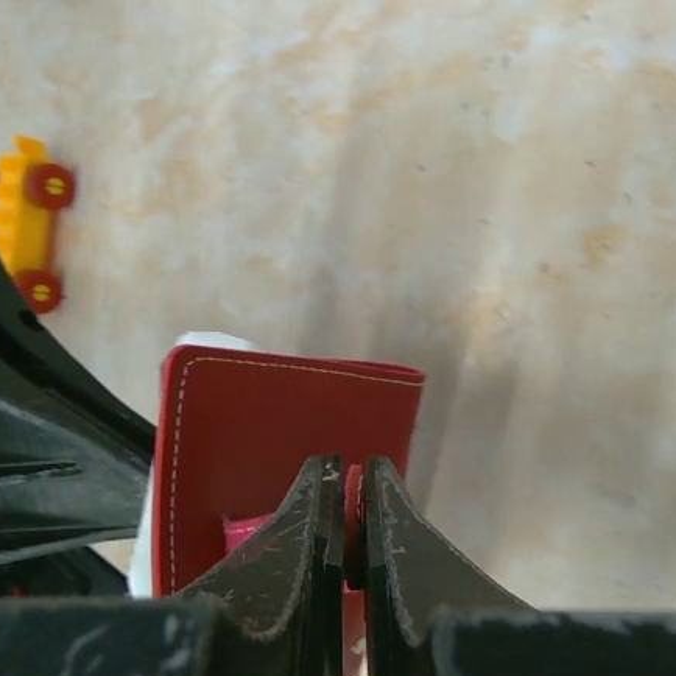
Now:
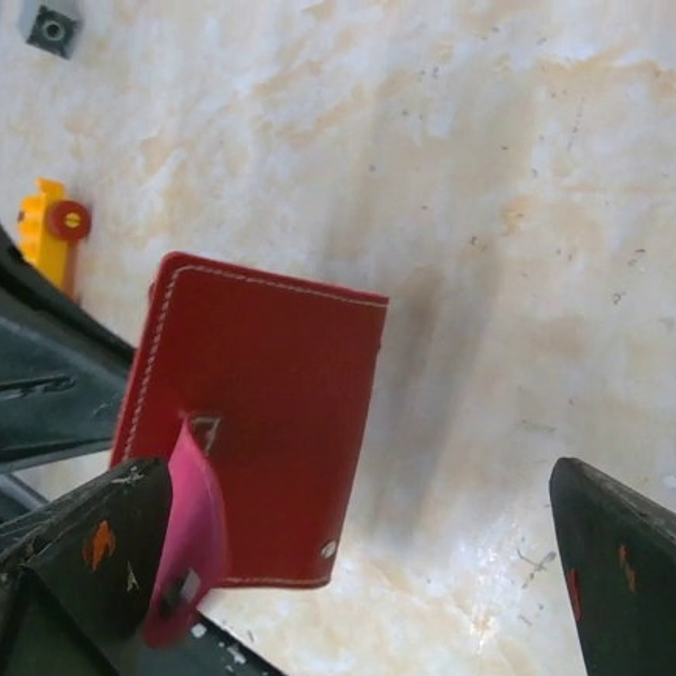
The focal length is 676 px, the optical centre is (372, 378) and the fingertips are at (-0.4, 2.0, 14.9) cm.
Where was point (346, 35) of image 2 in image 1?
[392, 3]
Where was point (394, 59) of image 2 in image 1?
[453, 40]
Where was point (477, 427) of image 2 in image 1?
[539, 483]
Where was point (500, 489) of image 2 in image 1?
[565, 559]
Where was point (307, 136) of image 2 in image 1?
[341, 119]
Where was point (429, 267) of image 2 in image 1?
[488, 292]
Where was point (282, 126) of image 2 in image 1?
[310, 104]
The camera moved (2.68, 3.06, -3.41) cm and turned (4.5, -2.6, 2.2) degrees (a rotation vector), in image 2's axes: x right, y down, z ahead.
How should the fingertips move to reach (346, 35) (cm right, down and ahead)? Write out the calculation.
Match in image 1: (392, 3)
Lens distortion: small
Without the rotation = (392, 3) rotated by (-4.5, 2.6, -2.2) degrees = (408, 68)
Shift in x = 408 - 346 = 62 px
Pixels from centre = 408 - 372 = 36 px
Depth = (focal length * move right - pixels from centre * move ahead) / shift = (676 * 2.68 - 36 * (-3.41)) / 62 = (1811.68 - (-122.76)) / 62 = 1934.44 / 62 = 31.2 cm
Right of the camera = (x - centre x) * depth / focal length = (346 - 372) * 31.2 / 676 = -1.2 cm
Down from the camera = (y - centre y) * depth / focal length = (35 - 378) * 31.2 / 676 = -15.8 cm
Offset = (right, down, depth) - fingertips = (-1.2, -15.8, 31.2) - (-0.4, 2.0, 14.9) = (-0.8, -17.8, 16.3) cm
Between the fingers? no
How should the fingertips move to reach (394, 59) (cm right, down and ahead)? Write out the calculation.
Match in image 1: (453, 40)
Lens distortion: small
Without the rotation = (453, 40) rotated by (-4.5, 2.6, -2.2) degrees = (469, 99)
Shift in x = 469 - 394 = 75 px
Pixels from centre = 469 - 372 = 97 px
Depth = (focal length * move right - pixels from centre * move ahead) / shift = (676 * 2.68 - 97 * (-3.41)) / 75 = (1811.68 - (-330.77)) / 75 = 2142.45 / 75 = 28.6 cm
Right of the camera = (x - centre x) * depth / focal length = (394 - 372) * 28.6 / 676 = 0.9 cm
Down from the camera = (y - centre y) * depth / focal length = (59 - 378) * 28.6 / 676 = -13.5 cm
Offset = (right, down, depth) - fingertips = (0.9, -13.5, 28.6) - (-0.4, 2.0, 14.9) = (1.3, -15.5, 13.7) cm
Between the fingers? no
